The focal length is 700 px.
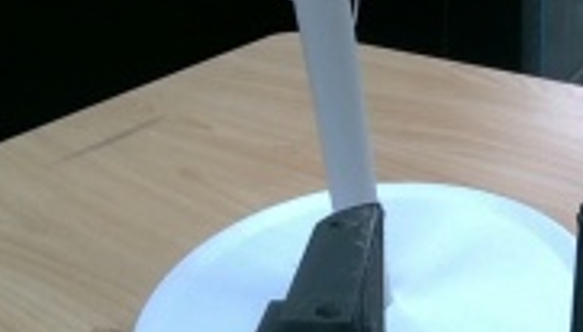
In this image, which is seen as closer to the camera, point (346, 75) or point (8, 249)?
point (346, 75)

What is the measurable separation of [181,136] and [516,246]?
0.930ft

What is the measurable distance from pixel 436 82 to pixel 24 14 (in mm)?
924

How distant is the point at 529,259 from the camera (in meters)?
0.313

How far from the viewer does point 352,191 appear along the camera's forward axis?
0.925ft

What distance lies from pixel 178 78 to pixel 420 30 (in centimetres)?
99.4

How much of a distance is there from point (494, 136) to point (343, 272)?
39.3cm

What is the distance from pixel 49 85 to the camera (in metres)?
1.343

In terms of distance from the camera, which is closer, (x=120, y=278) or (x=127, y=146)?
(x=120, y=278)

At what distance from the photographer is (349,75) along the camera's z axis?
0.864 feet

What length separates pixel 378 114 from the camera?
0.514 m

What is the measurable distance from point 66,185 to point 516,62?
1.277 meters

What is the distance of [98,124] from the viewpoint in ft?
1.900

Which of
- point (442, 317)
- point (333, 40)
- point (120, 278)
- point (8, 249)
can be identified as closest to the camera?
point (333, 40)

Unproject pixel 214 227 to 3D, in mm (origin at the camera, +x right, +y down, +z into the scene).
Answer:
(-41, 35, 407)

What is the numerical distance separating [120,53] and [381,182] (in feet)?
3.505

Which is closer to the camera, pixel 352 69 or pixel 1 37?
pixel 352 69

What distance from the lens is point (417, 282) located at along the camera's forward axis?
1.035 feet

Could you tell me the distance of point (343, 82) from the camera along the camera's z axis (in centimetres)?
26.3

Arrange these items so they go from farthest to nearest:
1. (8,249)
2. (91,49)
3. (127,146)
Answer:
(91,49) → (127,146) → (8,249)

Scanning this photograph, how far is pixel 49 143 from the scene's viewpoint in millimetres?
562

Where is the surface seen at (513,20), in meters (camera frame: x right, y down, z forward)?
(0.487, -0.321, 1.513)

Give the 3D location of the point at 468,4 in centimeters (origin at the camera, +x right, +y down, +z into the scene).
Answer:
(39.1, -35.6, 153.9)
